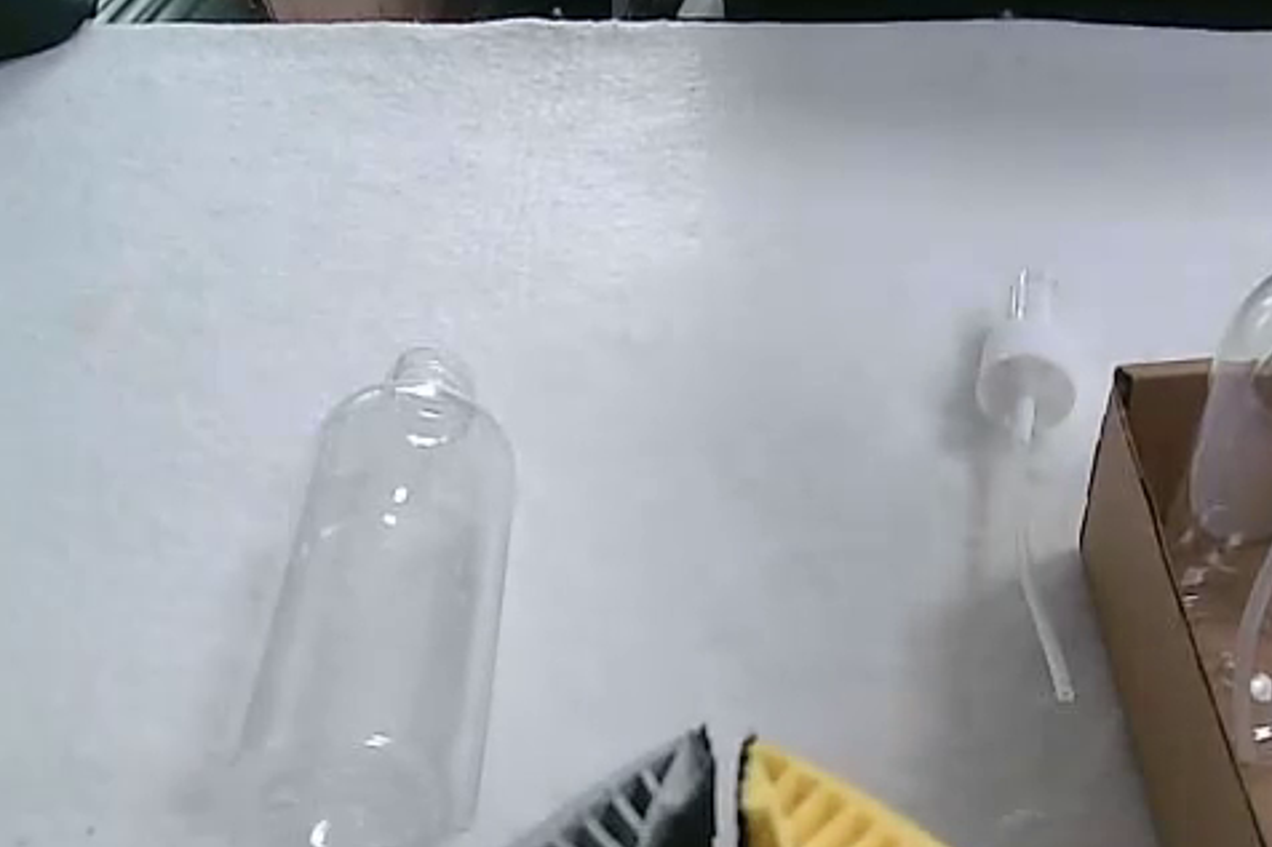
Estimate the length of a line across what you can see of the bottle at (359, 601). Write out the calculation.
Actual size ≈ 4.9 cm
Opposite edges: (282, 590), (499, 621)
Apparent size = √((499 - 282)² + (621 - 590)²) = 219 px
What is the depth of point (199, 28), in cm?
44.5
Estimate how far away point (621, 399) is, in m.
0.30
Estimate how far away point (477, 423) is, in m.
0.30
